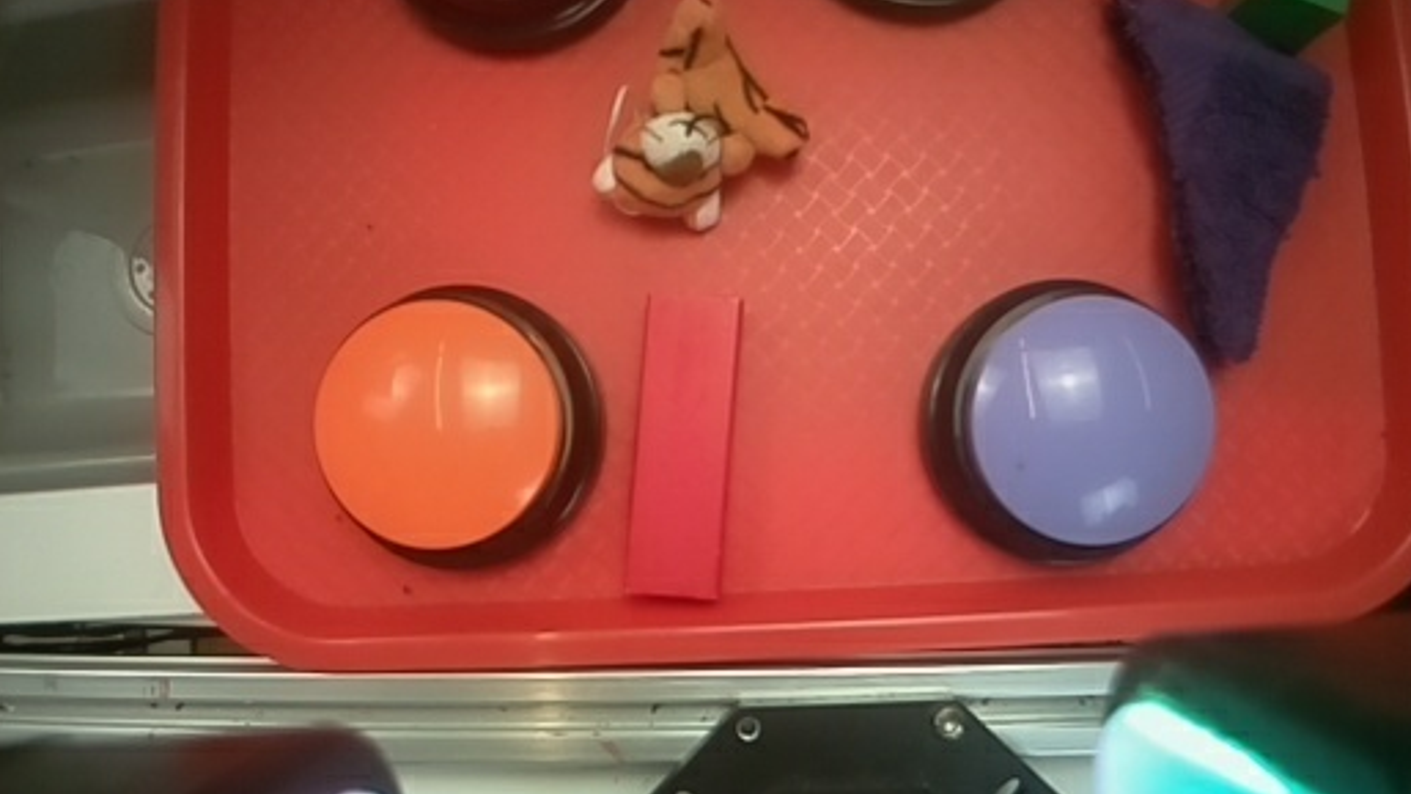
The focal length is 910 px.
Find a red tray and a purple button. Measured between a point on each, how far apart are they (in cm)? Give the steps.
Red tray: at (237, 581), depth ~ 28.0 cm
Purple button: at (1085, 410), depth ~ 25.7 cm
Difference across the image ~ 26.3 cm
Depth difference = 28.0 - 25.7 = 2.3 cm
Distance = sqrt(difference across the image**2 + depth difference**2) = sqrt(26.3**2 + 2.3**2) = 26.4 cm
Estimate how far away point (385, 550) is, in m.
0.288
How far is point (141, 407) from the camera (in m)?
0.290
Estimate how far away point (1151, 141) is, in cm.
29.4
